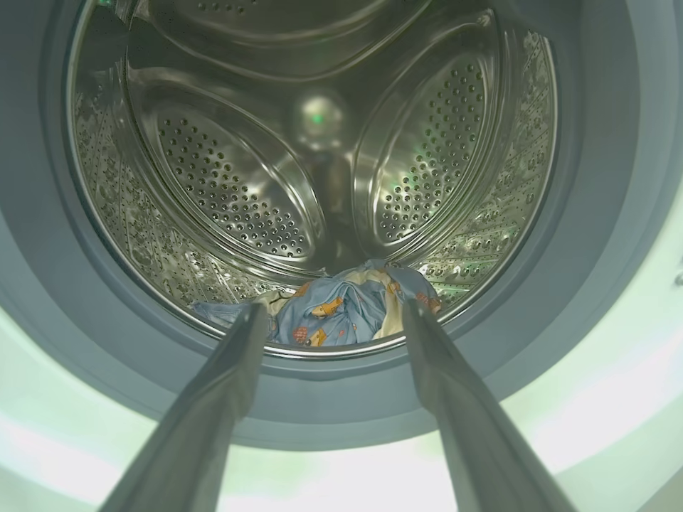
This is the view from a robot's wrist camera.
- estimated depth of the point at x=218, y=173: 18.7 in
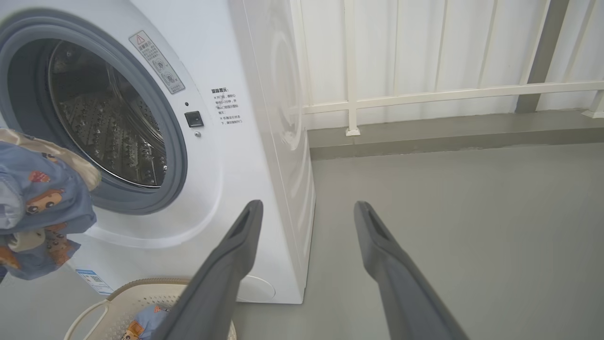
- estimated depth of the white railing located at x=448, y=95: 41.8 in
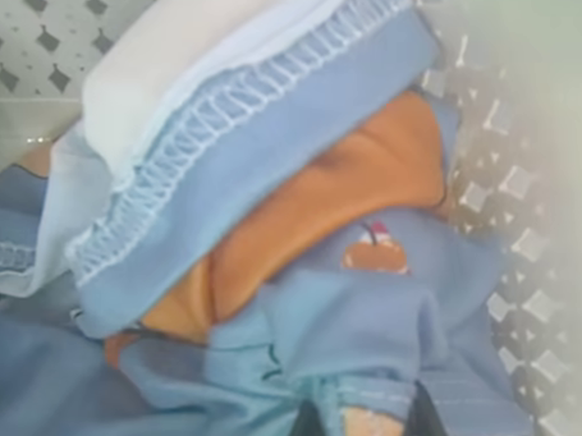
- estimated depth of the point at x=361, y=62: 3.9 in
